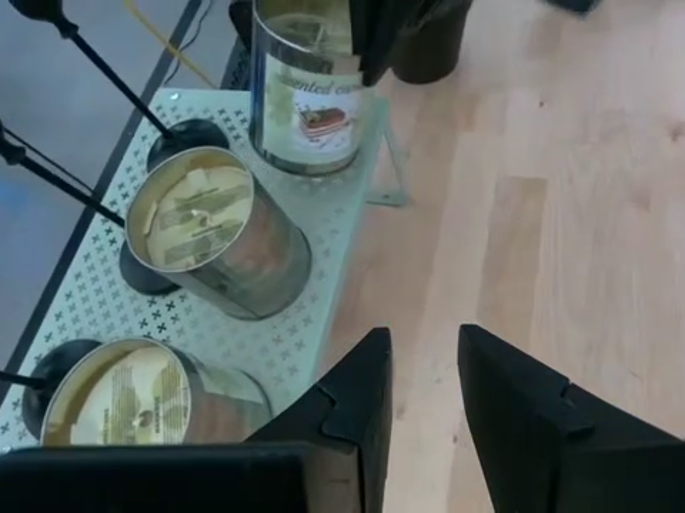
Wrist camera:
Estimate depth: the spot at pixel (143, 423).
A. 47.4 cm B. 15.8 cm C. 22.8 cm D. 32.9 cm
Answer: C.
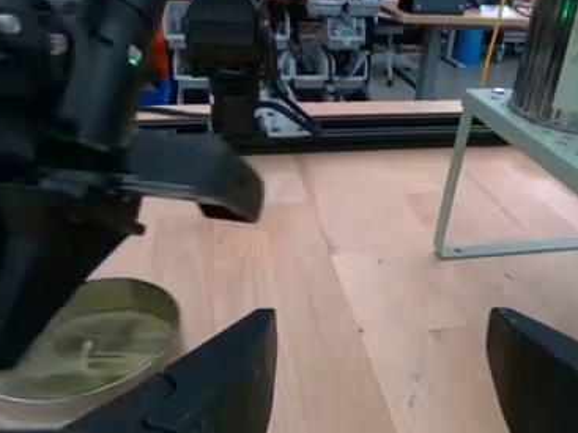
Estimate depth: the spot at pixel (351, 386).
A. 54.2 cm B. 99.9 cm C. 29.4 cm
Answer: C.
